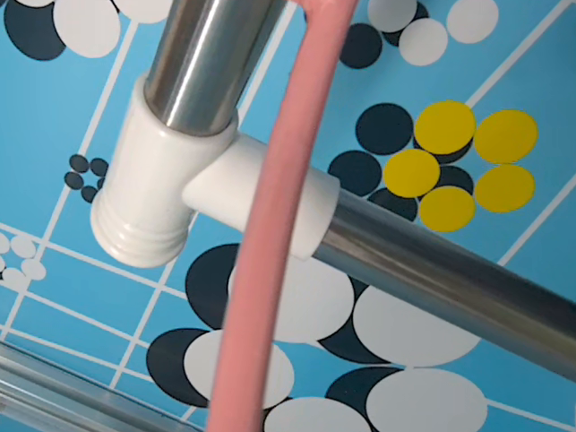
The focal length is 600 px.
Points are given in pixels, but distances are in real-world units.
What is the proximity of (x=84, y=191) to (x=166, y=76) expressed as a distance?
0.983ft

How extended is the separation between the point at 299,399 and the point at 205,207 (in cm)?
38.8

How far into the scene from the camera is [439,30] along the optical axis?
0.331 m

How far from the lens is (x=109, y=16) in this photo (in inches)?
13.19

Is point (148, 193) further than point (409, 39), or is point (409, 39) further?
point (409, 39)

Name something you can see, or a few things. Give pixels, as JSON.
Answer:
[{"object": "pink hanger", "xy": [250, 295]}]

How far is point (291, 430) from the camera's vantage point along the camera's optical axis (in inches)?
21.00

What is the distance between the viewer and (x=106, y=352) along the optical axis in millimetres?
496

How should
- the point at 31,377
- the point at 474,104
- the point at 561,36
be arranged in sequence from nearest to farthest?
the point at 561,36 → the point at 474,104 → the point at 31,377

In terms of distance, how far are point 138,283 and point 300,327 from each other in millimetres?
127

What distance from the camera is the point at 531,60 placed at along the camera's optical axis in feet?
1.108

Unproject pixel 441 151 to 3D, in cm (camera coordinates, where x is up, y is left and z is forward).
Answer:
(3.6, -8.6, 37.1)

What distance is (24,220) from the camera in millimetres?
423

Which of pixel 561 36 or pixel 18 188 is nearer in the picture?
pixel 561 36

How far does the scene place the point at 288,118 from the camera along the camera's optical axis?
9.7 cm

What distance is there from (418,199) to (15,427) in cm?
37.5

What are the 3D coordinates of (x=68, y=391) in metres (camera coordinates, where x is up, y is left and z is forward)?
(-0.143, 0.193, 0.505)

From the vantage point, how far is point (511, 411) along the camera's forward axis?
0.495 m
